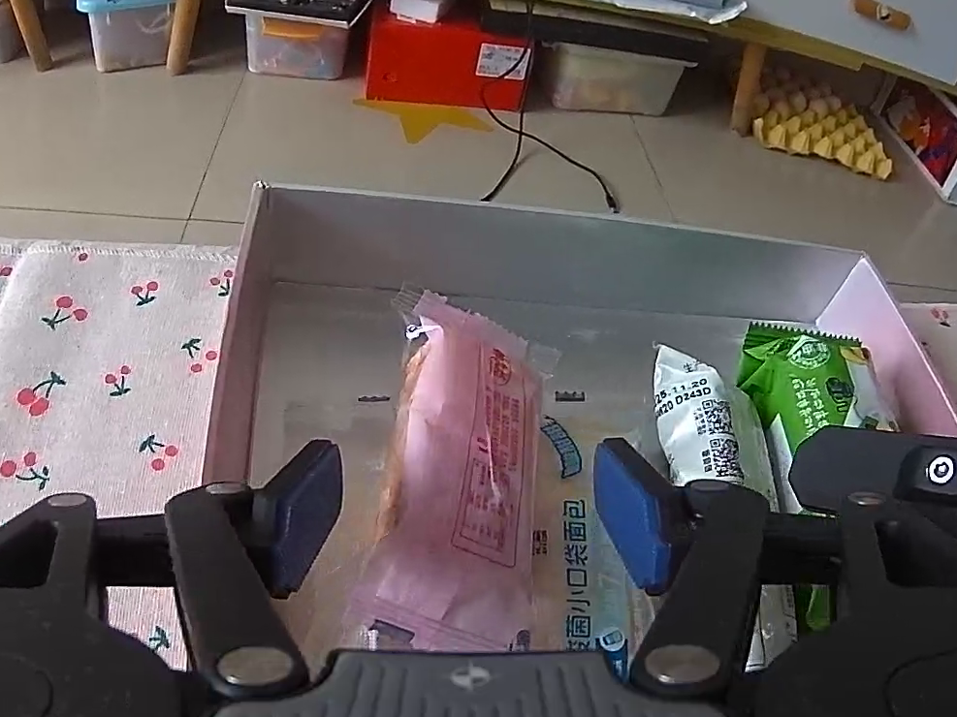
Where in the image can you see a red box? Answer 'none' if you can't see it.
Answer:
(444, 59)
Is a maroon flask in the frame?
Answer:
No
